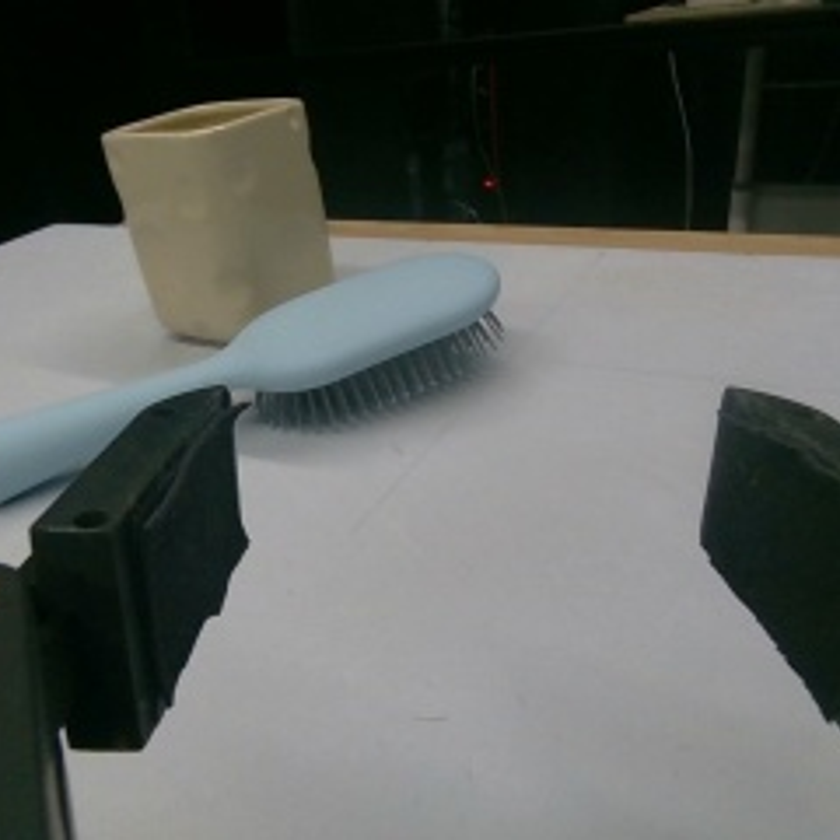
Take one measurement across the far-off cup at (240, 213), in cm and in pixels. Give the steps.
Physical span ≈ 9.5 cm
Endpoints: (136, 245), (320, 190)
Span in the image = √((320 − 136)² + (245 − 190)²) = 192 px
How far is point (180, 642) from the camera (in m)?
0.08
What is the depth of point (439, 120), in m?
1.94
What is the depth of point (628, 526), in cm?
23.2
